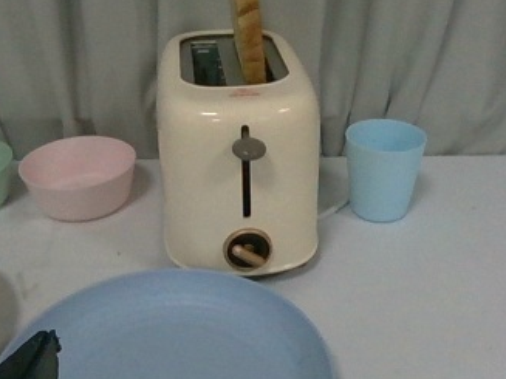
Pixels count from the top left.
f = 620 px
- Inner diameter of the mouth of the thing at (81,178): 0.11 m
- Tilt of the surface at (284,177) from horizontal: 87 degrees
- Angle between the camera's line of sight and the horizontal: 30 degrees
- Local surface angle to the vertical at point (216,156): 6 degrees
